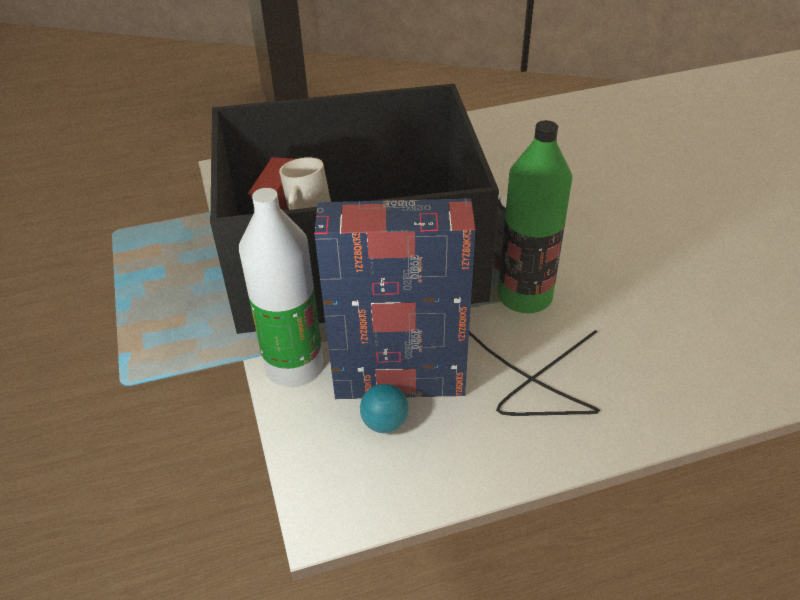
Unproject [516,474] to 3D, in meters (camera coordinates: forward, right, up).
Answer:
(1.037, 0.152, -0.228)

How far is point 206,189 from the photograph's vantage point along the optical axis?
149.5 centimetres

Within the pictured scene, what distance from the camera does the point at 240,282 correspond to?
1152 millimetres

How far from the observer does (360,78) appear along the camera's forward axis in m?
3.429

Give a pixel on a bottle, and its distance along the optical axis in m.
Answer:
(534, 223), 1.118 m

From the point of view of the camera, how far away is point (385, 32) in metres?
3.464

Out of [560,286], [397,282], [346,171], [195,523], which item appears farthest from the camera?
[195,523]

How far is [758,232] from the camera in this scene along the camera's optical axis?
137.6 centimetres

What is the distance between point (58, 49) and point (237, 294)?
3.069 metres

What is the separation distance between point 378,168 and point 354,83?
211.8 centimetres

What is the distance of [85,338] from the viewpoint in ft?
7.741

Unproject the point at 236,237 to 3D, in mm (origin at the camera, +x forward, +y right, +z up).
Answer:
(1094, -226, 86)

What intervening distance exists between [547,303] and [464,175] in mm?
249

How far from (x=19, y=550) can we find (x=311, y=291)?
1.279m

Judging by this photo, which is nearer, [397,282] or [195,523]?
[397,282]

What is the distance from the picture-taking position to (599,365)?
116.7cm

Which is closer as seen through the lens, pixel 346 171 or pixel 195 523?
pixel 346 171

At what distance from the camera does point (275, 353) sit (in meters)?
1.099
